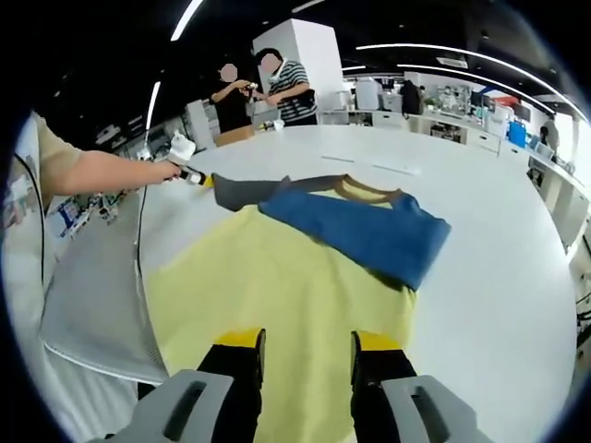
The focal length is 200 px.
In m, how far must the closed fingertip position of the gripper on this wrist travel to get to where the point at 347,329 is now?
0.052

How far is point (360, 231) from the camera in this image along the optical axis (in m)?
0.256

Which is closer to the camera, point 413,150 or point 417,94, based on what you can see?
point 413,150

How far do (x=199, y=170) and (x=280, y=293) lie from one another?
0.840 metres

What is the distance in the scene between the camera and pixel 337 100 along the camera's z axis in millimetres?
2104

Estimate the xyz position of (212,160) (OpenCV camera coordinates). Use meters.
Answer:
(-0.483, -0.421, 0.915)

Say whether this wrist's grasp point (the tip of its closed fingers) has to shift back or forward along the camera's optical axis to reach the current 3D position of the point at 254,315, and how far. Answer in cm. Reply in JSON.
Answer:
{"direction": "forward", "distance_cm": 6.2}

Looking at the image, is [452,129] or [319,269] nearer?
[319,269]

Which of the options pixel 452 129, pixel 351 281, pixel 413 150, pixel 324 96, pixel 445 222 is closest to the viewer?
pixel 351 281

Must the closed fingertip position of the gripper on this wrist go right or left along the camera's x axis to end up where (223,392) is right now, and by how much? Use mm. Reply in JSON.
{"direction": "left", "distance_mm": 37}

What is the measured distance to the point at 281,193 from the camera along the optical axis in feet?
1.258

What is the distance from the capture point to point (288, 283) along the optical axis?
216 mm

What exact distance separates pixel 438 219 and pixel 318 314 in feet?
0.729

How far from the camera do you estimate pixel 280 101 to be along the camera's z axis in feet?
4.361

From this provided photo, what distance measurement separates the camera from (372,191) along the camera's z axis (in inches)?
13.38

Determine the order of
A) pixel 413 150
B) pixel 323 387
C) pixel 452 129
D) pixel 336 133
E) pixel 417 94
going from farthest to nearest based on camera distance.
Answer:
pixel 452 129
pixel 417 94
pixel 336 133
pixel 413 150
pixel 323 387

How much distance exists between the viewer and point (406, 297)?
0.546 feet

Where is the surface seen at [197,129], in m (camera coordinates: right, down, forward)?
(-2.703, -2.786, 3.918)

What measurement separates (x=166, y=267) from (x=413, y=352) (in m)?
0.366

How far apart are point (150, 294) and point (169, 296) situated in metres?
0.053

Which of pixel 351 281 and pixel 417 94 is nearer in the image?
pixel 351 281

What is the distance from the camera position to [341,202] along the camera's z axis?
1.053 feet

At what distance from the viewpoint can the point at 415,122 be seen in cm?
200.3

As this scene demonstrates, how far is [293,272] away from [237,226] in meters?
0.152

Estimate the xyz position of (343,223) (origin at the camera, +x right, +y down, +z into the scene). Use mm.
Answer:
(59, -20, 275)

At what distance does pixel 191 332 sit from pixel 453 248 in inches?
13.49

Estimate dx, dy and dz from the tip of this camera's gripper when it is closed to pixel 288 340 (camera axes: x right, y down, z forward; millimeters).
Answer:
(-24, 39, 35)
